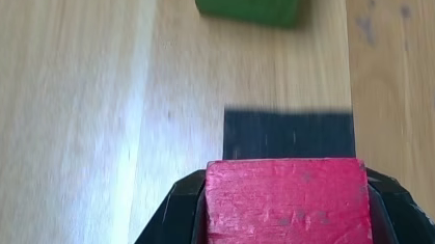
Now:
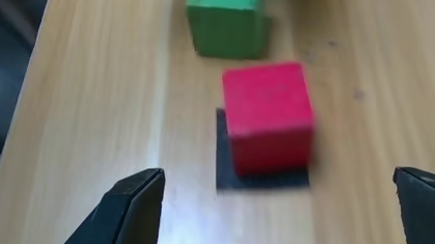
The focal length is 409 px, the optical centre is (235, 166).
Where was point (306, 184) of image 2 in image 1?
out of view
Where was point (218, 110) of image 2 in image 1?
[227, 112]
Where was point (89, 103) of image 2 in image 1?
[32, 83]
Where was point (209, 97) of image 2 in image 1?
[215, 83]
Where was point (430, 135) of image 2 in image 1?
out of view
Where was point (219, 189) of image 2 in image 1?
hidden
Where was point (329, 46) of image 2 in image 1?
[401, 13]
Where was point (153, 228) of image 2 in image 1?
on the gripper
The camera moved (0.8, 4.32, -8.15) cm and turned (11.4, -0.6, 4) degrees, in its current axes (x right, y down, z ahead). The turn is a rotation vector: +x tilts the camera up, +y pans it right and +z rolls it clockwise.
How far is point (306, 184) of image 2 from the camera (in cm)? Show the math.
Match in image 1: out of view, so can't triangulate
Estimated depth ~ 21.4 cm
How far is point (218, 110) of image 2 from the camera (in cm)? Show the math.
Match in image 1: (227, 112)
Lens distortion: small
Corrected for the turn = (227, 112) rotated by (-11.4, 0.6, -4) degrees = (230, 194)
Shift in y = 194 - 110 = 84 px
Pixels from centre = 194 - 166 = 28 px
Depth = (focal length * move down - pixels from centre * move ahead) / shift = (409 * 4.32 - 28 * (-8.15)) / 84 = (1766.88 - (-228.2)) / 84 = 1995.08 / 84 = 23.8 cm
